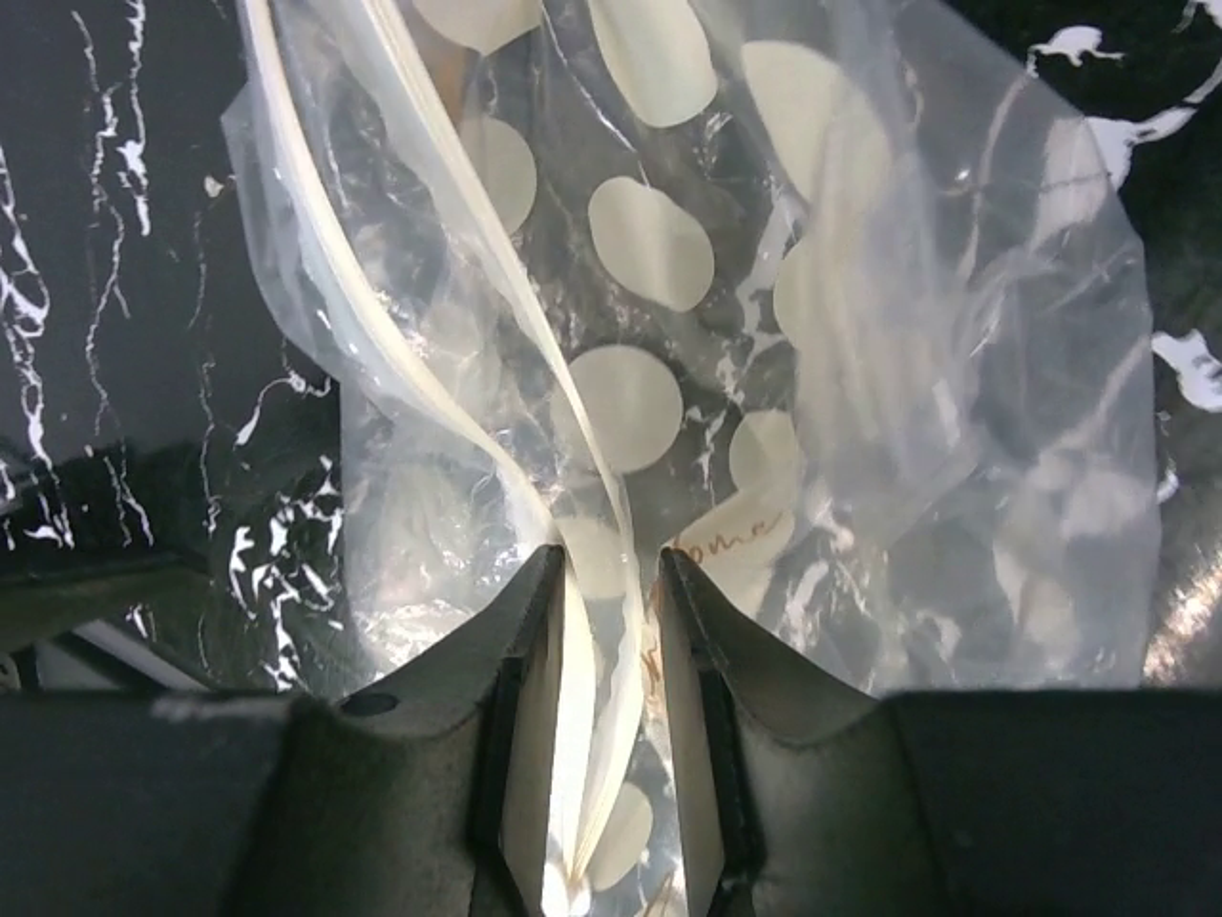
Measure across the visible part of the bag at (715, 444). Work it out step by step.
Physical span ≈ 20.0 cm
Endpoints: (344, 461), (1151, 426)
Span in the image = √((1151 − 344)² + (461 − 426)²) = 808 px
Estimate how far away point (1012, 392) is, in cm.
14.4
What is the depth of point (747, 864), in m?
0.063
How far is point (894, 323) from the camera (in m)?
0.148
